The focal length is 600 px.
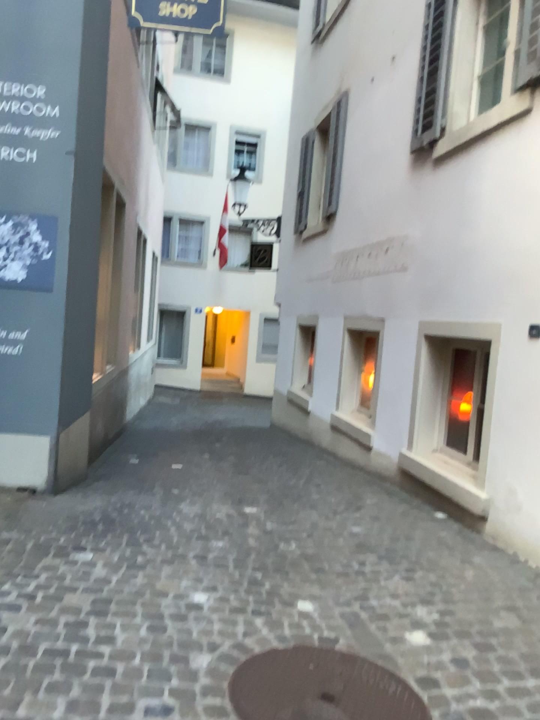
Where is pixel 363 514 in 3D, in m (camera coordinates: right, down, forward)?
(0.67, 1.17, 4.27)

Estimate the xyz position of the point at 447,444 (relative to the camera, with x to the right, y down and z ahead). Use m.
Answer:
(1.49, 0.77, 4.98)

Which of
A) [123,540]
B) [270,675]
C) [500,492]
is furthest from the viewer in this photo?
[500,492]

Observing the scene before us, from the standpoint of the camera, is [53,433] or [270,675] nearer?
[270,675]

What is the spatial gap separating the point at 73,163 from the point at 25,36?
2.87ft

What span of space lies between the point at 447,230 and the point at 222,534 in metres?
3.00

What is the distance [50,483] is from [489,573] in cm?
282

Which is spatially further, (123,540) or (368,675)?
(123,540)

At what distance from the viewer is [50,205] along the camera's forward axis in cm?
403

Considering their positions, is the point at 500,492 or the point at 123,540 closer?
the point at 123,540

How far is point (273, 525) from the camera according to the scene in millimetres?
3857

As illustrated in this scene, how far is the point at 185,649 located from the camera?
7.33 ft

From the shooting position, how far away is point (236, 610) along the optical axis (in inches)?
103

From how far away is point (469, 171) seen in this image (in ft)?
15.0

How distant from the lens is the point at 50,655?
6.83ft

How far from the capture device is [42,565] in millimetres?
2777

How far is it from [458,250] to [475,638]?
2.97 m

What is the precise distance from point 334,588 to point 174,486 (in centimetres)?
189

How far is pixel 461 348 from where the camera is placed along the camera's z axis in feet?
15.8

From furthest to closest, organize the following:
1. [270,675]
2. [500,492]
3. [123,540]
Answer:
[500,492] > [123,540] > [270,675]

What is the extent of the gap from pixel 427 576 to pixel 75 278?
9.72ft

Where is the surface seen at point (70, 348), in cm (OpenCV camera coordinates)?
(-138, -2, 414)

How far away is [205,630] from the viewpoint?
2398 mm
